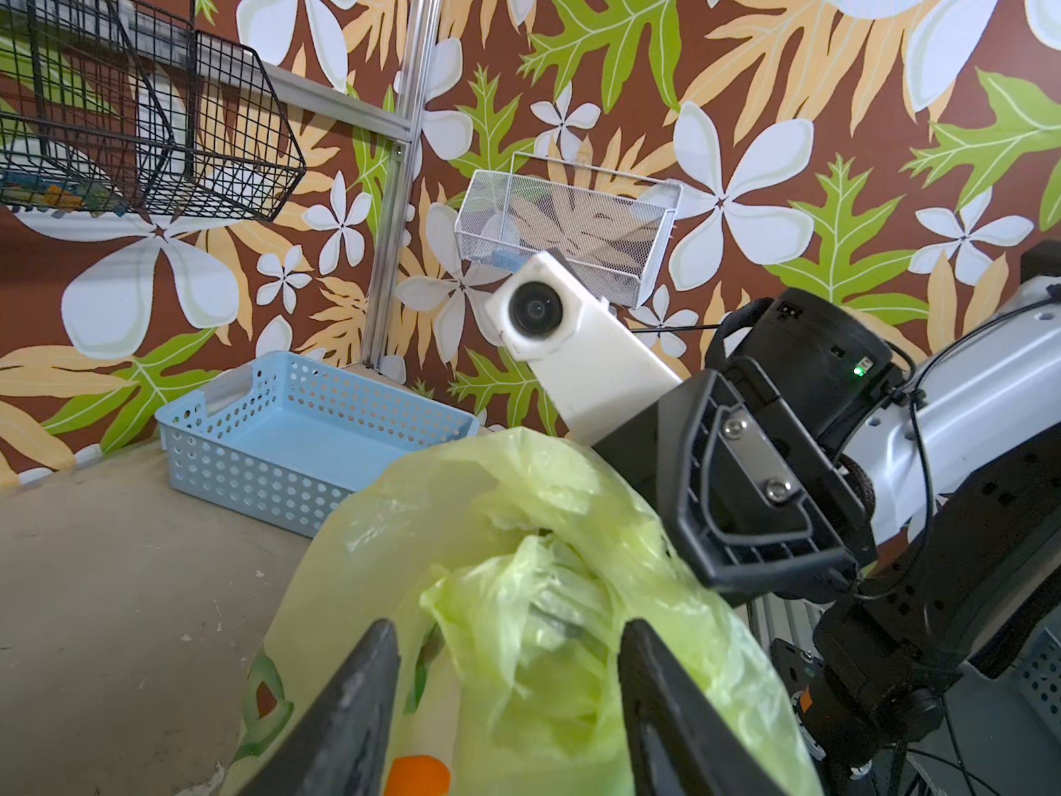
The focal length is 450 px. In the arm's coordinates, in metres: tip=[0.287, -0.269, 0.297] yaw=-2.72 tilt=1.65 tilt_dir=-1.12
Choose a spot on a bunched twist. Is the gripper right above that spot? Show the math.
Bunched twist: pixel (537, 605)
Spot straight below the gripper: (508, 647)
Error right in the picture ≈ 0.006 m
Error up in the picture ≈ 0.011 m
Picture right, in the arm's axes = (cos(yaw), sin(yaw)) = (cos(-2.72), sin(-2.72)) = (-0.912, -0.409)
Picture up, in the arm's axes = (-sin(yaw), cos(yaw)) = (0.409, -0.912)
Move = error right × picture right + error up × picture up = 0.006 × (-0.912, -0.409) + 0.011 × (0.409, -0.912) = (-0.001, -0.012) m
New position = tip + move = (0.287, -0.269) + (-0.001, -0.012) = (0.286, -0.281) m
Length of the move = √((-0.001)² + (-0.012)²) = 0.012 m
Lined up (within 0.02 m)? 0.012 < 0.02, so yes
